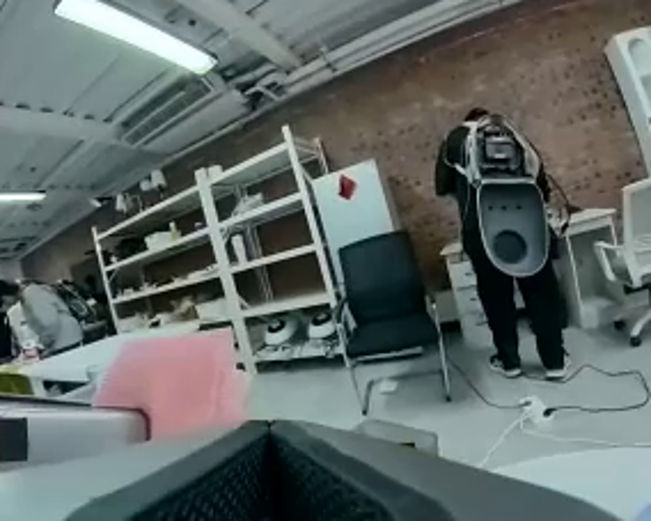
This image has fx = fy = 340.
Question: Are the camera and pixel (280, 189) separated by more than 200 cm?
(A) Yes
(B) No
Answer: (A)

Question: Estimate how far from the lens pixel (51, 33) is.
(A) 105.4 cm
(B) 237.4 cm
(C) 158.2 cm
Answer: (C)

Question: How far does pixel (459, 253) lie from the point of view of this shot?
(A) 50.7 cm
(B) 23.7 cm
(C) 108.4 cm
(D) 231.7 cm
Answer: (D)

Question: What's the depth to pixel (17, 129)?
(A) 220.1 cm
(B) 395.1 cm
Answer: (A)

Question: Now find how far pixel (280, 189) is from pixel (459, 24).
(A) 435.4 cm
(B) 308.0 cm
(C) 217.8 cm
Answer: (C)

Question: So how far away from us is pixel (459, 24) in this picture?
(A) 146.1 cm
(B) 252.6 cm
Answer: (B)

